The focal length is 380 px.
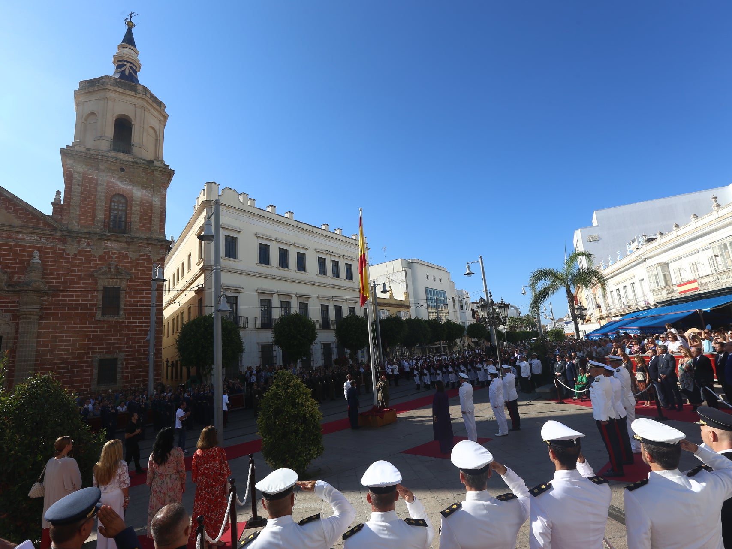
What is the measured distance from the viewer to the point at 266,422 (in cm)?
703

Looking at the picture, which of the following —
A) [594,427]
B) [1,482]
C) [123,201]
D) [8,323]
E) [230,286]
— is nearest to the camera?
[1,482]

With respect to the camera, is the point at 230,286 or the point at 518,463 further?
the point at 230,286

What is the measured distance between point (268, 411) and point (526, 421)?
7723 mm

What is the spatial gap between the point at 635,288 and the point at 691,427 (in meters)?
29.4

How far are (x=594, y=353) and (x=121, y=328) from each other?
75.0ft

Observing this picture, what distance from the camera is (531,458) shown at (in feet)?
23.7

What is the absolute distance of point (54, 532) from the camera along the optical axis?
2.43 meters

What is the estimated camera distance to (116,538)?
9.60 feet

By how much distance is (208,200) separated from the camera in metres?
25.7

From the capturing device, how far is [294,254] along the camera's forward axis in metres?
31.2

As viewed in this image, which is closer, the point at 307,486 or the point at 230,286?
the point at 307,486

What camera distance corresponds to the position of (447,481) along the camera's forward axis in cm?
645

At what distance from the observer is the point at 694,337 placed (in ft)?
42.9

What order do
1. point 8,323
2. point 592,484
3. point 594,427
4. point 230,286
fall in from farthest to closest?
1. point 230,286
2. point 8,323
3. point 594,427
4. point 592,484

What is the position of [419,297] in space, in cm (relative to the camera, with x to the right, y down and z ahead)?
(715, 318, 5132)

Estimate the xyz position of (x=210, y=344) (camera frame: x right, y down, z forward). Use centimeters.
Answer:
(-835, 378, 2069)

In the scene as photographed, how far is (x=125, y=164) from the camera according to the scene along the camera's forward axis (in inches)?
825

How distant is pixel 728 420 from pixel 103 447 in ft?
20.0

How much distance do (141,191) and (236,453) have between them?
16.7m

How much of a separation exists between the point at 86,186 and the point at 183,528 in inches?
890

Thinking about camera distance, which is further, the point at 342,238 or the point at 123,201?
the point at 342,238

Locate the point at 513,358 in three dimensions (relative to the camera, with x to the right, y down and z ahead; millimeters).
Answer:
(7249, 4142, 18784)
